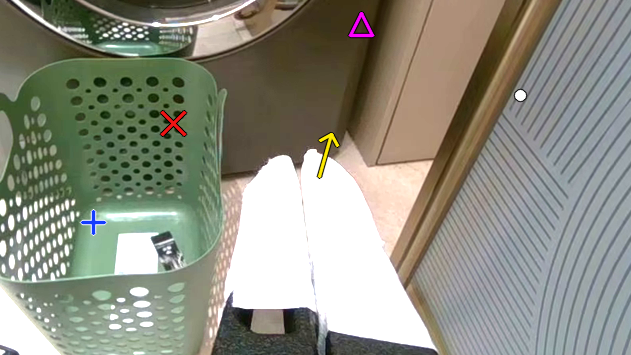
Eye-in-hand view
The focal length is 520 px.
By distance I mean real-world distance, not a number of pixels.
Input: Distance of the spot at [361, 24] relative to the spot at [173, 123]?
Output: Somewhere around 13.7 in.
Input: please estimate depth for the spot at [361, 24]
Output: The spot at [361, 24] sits about 34.2 in away.
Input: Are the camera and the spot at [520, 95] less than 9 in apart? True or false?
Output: False.
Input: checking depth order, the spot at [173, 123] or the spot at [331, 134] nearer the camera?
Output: The spot at [173, 123], I think.
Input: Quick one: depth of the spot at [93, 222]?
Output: The camera is 34.7 in from the spot at [93, 222].
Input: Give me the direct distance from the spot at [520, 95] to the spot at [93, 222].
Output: Somewhere around 27.9 in.
